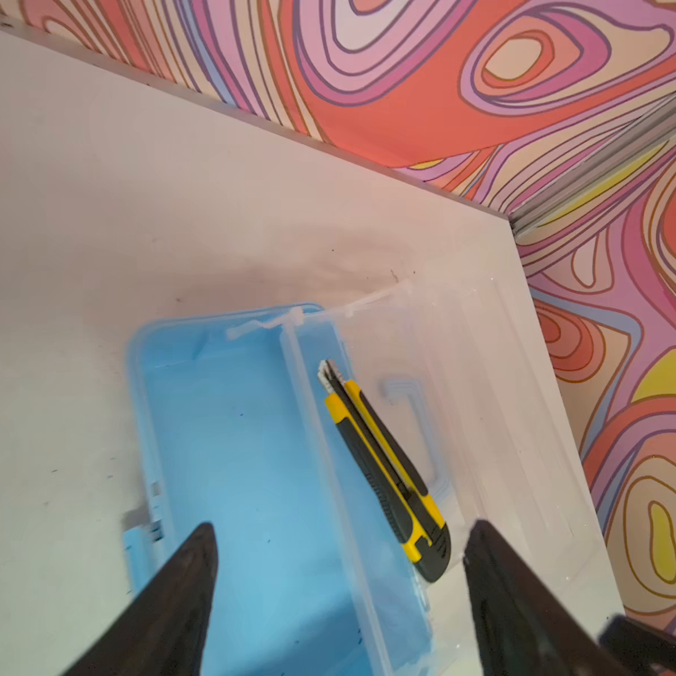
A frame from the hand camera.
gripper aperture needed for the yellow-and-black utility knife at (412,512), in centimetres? 3.4 centimetres
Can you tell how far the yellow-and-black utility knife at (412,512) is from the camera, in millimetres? 271 millimetres
